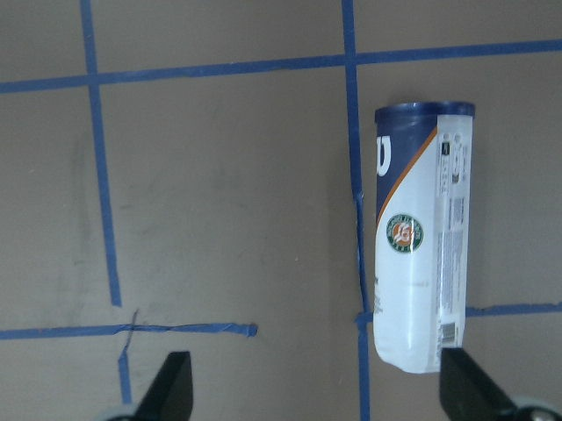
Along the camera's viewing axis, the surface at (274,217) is 39 cm out.
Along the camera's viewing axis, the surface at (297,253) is 39 cm out.
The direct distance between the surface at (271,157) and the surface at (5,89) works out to 26 cm.
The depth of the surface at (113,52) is 37 cm.
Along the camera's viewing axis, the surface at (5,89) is 38 cm out.
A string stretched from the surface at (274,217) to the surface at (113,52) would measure 21 cm.
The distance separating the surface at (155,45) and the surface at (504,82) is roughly 32 cm.
